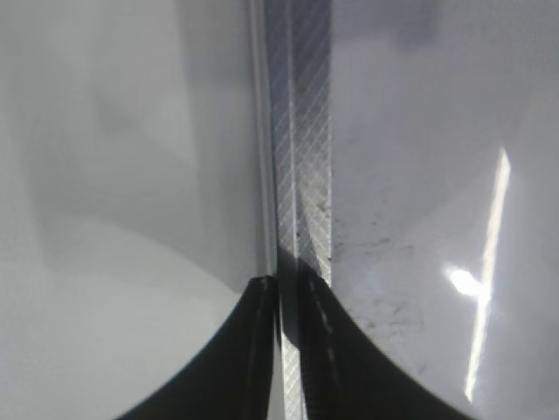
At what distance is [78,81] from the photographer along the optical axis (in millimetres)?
94

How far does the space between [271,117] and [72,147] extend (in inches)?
1.80

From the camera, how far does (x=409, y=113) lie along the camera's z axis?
0.352 ft

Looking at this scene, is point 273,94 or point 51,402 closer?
point 273,94

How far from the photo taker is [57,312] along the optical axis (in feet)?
0.364

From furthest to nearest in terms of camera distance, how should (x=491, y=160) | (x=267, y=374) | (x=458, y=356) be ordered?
(x=458, y=356) → (x=491, y=160) → (x=267, y=374)

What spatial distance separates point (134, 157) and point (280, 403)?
0.089 metres

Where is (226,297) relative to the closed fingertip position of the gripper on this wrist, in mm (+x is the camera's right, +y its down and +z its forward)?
(-17, -2, 3)

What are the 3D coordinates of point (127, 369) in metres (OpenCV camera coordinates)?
(-0.043, 0.049, 0.122)

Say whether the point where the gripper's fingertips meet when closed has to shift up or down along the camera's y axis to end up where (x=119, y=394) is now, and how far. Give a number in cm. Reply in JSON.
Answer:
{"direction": "down", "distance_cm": 2.5}

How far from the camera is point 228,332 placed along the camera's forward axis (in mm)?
87

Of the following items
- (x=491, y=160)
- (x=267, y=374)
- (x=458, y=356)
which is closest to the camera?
(x=267, y=374)

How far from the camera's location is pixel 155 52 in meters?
0.096

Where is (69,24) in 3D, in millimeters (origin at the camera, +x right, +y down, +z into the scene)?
(-44, -35, 90)

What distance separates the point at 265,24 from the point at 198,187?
4.2 cm

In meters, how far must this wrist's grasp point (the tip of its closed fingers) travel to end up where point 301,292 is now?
0.015

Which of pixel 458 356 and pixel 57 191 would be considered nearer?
pixel 57 191

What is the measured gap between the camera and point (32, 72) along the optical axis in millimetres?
91

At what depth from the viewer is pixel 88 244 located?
10.7 cm

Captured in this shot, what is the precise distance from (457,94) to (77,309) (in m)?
0.112

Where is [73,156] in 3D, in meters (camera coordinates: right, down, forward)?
(-0.047, -0.009, 0.099)

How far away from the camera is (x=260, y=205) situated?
11.4cm

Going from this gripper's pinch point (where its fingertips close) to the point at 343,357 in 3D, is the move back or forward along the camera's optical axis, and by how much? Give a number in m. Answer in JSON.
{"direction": "back", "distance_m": 0.042}

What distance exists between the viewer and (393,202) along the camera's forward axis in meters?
0.115

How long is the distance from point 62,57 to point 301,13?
0.170ft

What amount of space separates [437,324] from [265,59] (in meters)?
0.097
